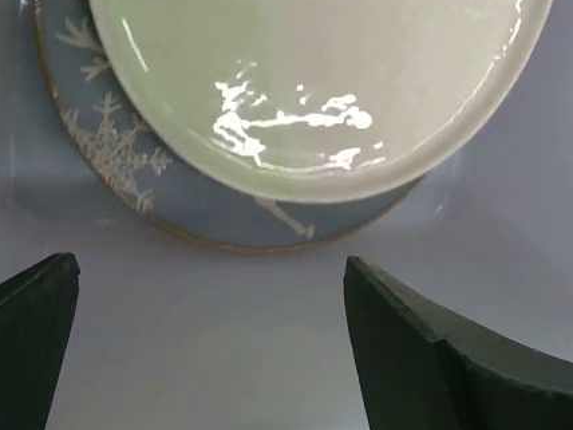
The point at 347,125 sits deeper in the scene than the point at 143,103, by 0.04 m.
The point at 146,228 sits deeper in the scene than the point at 89,350, by 0.06 m.
Comparing the point at 119,383 and the point at 251,334, the smaller distance from the camera belongs to the point at 119,383.
Along the camera's viewing axis, the point at 10,168 is 0.21 m out.
